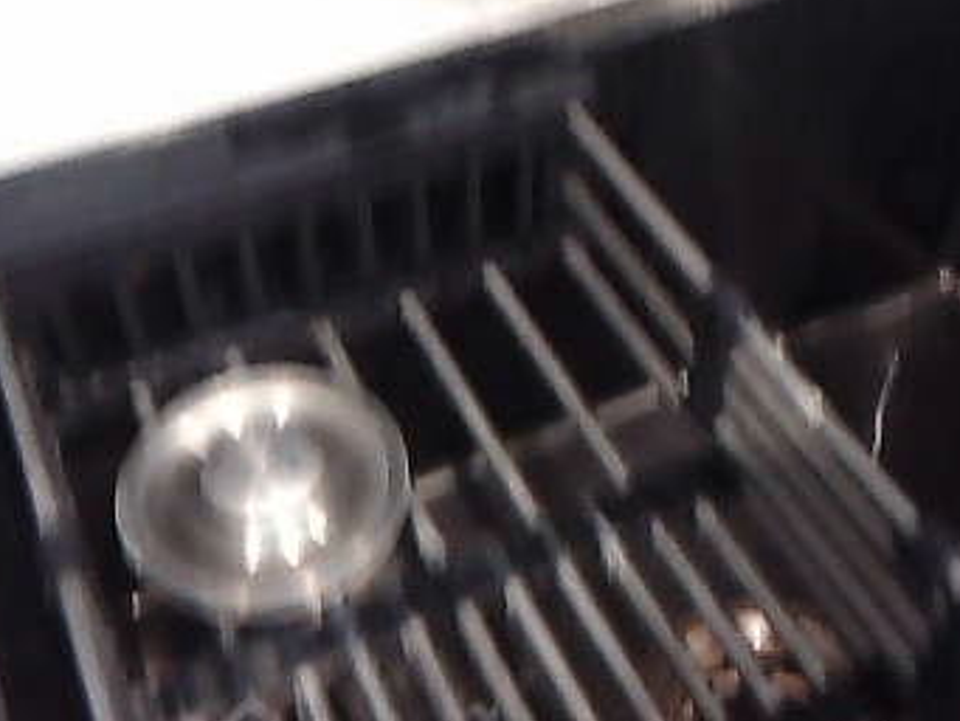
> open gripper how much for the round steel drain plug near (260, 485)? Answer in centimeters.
8.7 cm.
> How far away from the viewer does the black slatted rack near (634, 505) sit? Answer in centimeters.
38.9 cm.
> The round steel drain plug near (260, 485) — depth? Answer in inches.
14.8 in.
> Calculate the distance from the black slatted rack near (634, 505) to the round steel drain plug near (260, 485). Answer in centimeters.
11.3 cm.
